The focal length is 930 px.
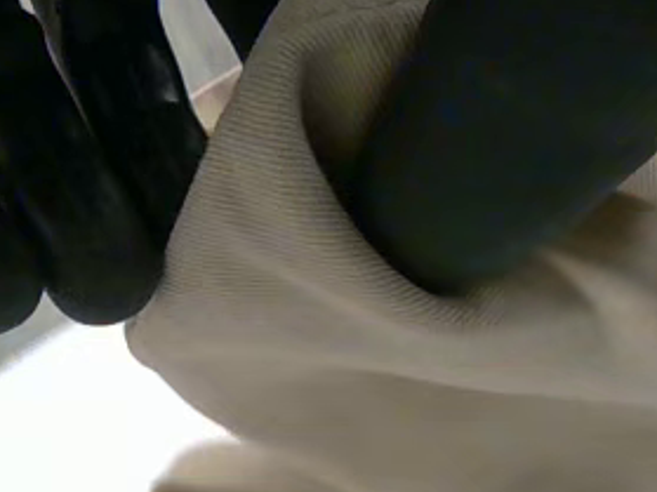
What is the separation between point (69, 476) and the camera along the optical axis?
0.45 meters

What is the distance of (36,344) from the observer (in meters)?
0.67

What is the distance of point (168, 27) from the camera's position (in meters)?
0.70

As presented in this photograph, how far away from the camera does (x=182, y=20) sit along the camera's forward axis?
2.295 ft

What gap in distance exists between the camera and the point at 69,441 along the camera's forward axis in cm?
48.6

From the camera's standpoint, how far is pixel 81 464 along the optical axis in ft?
1.48
